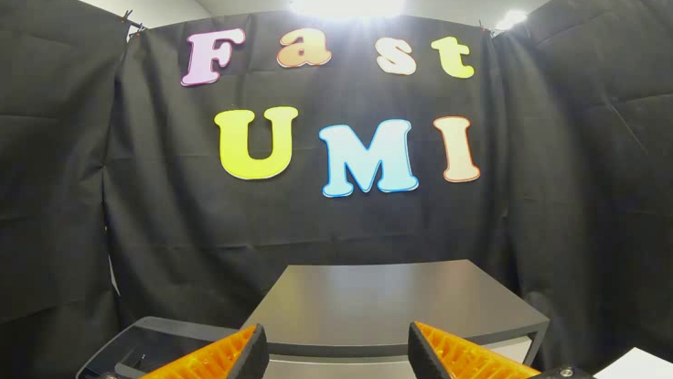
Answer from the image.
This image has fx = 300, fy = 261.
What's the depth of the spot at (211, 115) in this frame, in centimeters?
About 109.6cm.
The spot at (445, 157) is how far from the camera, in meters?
About 1.094m.
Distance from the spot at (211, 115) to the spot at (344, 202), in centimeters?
About 66.0cm.
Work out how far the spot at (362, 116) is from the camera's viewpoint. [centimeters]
About 113.1cm.
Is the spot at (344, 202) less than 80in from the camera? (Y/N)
Y.
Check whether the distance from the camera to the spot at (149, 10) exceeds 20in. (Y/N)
Y.
